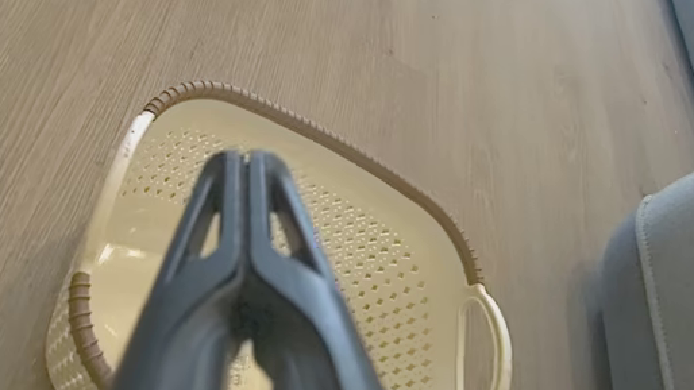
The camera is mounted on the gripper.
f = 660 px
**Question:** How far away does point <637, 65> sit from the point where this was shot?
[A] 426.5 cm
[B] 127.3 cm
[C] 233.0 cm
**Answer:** B

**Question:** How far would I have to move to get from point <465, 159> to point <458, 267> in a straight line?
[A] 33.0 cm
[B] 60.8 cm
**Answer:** A

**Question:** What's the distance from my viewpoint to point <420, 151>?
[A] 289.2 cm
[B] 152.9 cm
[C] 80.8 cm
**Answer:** C

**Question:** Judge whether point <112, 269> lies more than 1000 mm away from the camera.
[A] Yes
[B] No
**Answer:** B

